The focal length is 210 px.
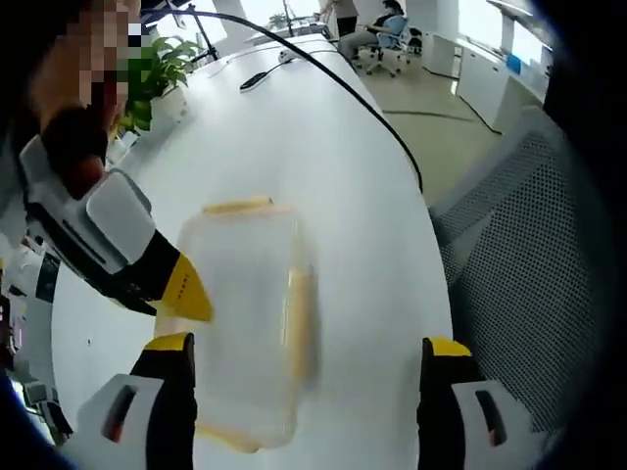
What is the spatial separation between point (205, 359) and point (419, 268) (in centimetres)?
23.9

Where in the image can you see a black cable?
(368, 105)

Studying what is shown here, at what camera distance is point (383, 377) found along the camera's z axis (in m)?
0.146

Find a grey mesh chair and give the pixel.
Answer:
(529, 264)

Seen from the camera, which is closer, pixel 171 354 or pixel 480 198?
pixel 171 354

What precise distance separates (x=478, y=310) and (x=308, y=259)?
193mm

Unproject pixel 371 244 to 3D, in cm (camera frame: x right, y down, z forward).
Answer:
(6.1, 0.2, 20.1)

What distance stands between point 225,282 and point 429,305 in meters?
0.208

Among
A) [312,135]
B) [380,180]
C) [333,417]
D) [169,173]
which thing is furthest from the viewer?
[169,173]

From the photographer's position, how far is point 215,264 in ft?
0.717

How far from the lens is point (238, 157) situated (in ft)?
0.967

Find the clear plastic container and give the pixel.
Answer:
(245, 313)

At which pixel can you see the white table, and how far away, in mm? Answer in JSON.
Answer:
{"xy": [334, 156], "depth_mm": 261}

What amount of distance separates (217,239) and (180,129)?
1.378ft

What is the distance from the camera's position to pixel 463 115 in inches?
57.92

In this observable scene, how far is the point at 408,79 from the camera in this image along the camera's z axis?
6.215 feet

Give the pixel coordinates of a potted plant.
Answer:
(158, 69)

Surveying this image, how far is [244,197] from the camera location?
25.3 cm

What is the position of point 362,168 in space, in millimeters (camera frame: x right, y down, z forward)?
(67, -93, 245)

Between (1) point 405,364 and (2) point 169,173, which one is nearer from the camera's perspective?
(1) point 405,364

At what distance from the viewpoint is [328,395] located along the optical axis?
14.7cm

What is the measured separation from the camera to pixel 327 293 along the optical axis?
0.616 feet
